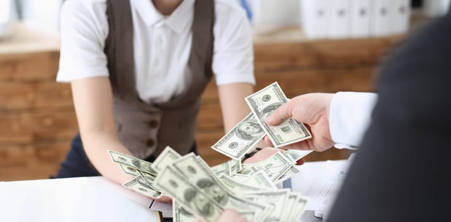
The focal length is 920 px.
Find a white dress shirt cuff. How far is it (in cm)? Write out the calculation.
Location: (350, 117)
Edges: (339, 148), (359, 92)
Size in pixels = √((359 − 339)² + (148 − 92)²) = 59 px
True size ≈ 9.9 cm
Depth = focal length × true size / size in pixels = 920 × 9.9 / 59 = 154.4 cm
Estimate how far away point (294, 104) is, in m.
1.658
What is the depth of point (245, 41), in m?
1.979
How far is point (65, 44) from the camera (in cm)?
187.5
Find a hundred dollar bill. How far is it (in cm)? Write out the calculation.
Location: (268, 108)
Edges: (258, 91), (295, 142)
Size in pixels = √((295 − 258)² + (142 − 91)²) = 63 px
True size ≈ 11.8 cm
Depth = focal length × true size / size in pixels = 920 × 11.8 / 63 = 172.3 cm
